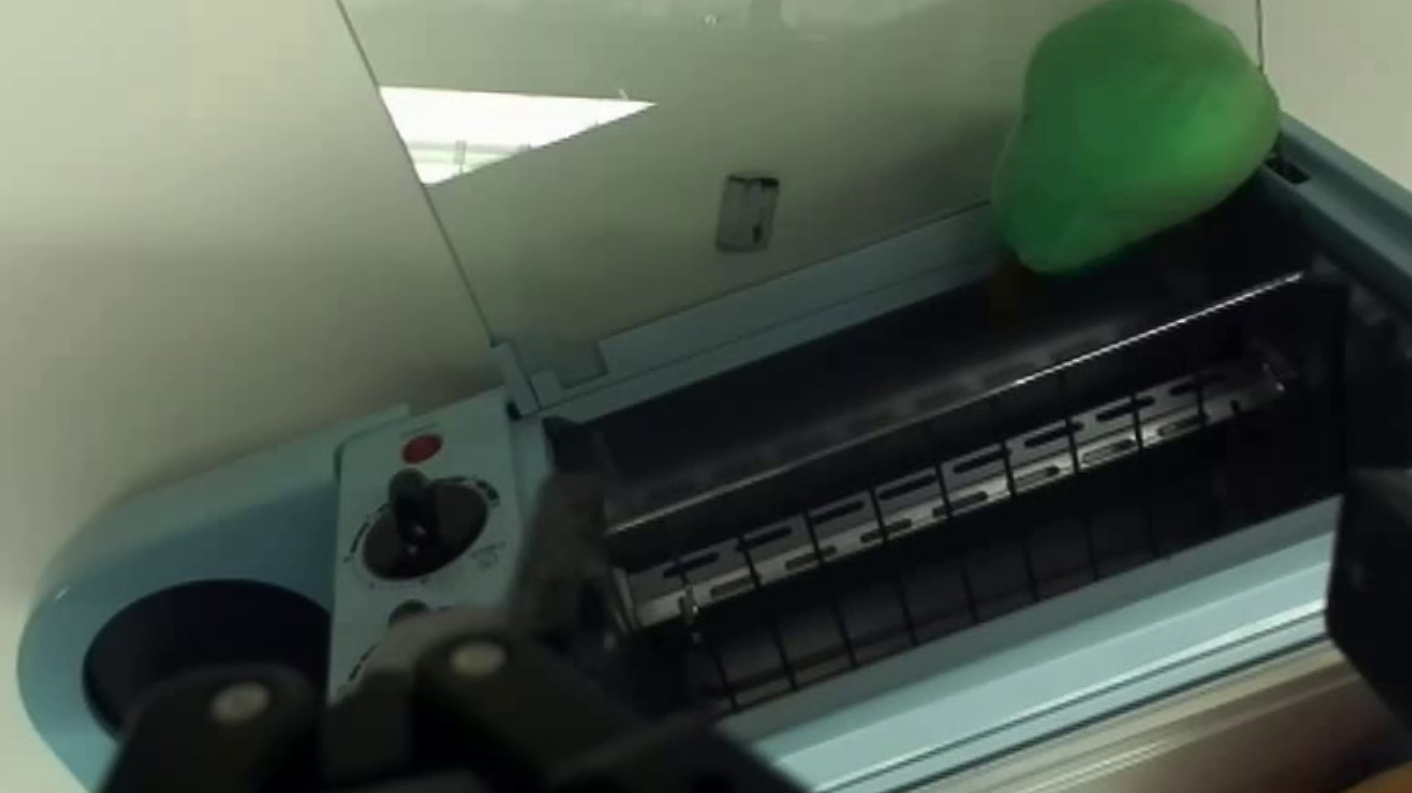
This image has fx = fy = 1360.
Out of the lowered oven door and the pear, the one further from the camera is the lowered oven door.
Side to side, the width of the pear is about 0.075 m.
